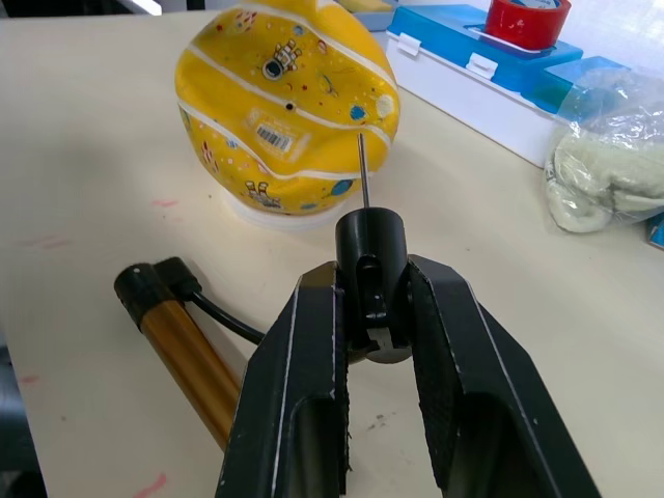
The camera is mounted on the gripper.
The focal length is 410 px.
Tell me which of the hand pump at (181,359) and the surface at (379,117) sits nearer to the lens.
the hand pump at (181,359)
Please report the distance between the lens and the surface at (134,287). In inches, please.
9.7 inches
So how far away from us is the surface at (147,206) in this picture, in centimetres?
33.5 centimetres
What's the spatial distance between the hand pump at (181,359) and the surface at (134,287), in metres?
0.059 metres
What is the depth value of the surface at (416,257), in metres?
0.098 metres
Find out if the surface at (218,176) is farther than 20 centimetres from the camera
yes
